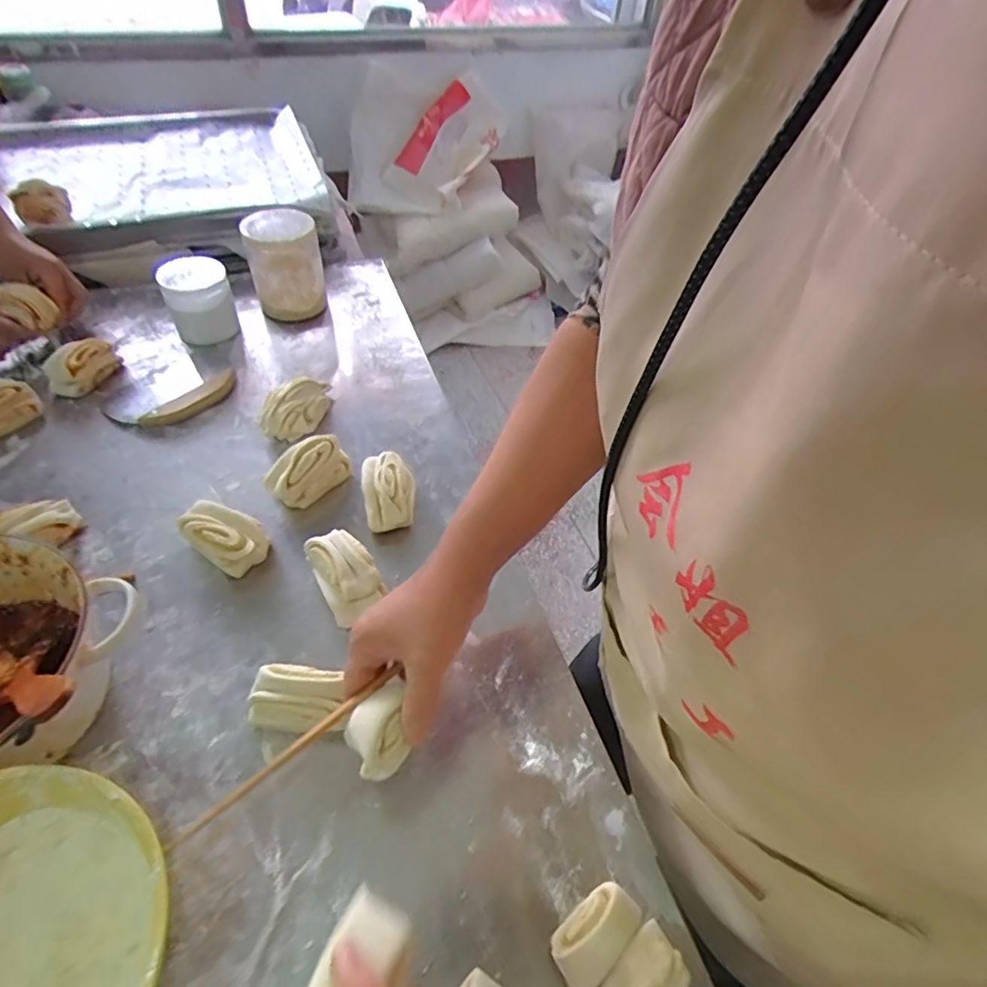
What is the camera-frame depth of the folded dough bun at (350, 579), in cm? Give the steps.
Edge pixels: (309, 538), (350, 628)
True size parallel to the image plane ≈ 9.6 cm
Apparent size = √((350 − 309)² + (628 − 538)²) = 99 px
Focal length ≈ 580 px
Depth = focal length × true size ÷ apparent size = 580 × 9.6 ÷ 99 = 56.2 cm
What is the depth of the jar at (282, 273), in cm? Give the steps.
Edge pixels: (272, 208), (300, 322)
True size parallel to the image plane ≈ 16.9 cm
Apparent size = √((300 − 272)² + (322 − 208)²) = 117 px
Depth = focal length × true size ÷ apparent size = 580 × 16.9 ÷ 117 = 83.8 cm
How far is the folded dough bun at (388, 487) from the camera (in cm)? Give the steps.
Edge pixels: (387, 451), (387, 533)
True size parallel to the image plane ≈ 8.8 cm
Apparent size = 533 − 451 = 82 px
Depth = focal length × true size ÷ apparent size = 580 × 8.8 ÷ 82 = 62.2 cm
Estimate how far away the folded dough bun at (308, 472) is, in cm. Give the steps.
Edge pixels: (272, 496), (341, 446)
True size parallel to the image plane ≈ 9.3 cm
Apparent size = √((341 − 272)² + (496 − 446)²) = 85 px
Depth = focal length × true size ÷ apparent size = 580 × 9.3 ÷ 85 = 63.5 cm
